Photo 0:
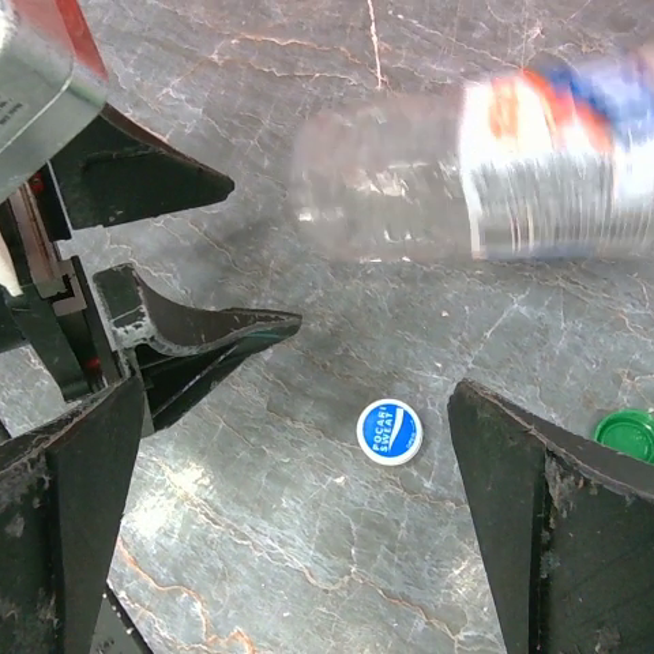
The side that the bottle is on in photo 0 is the right.
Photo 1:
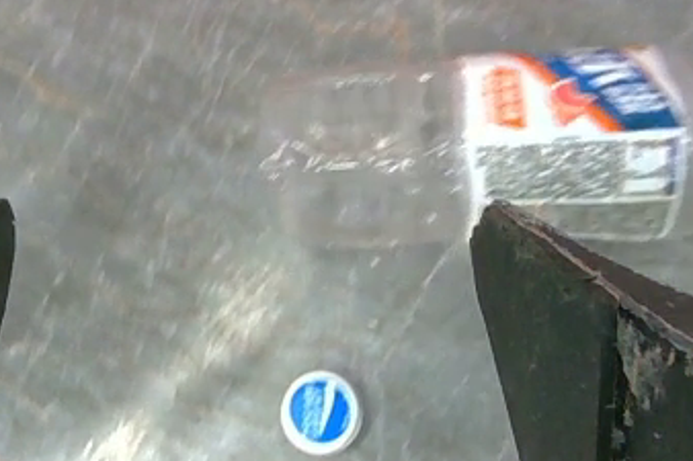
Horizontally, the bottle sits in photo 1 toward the right.
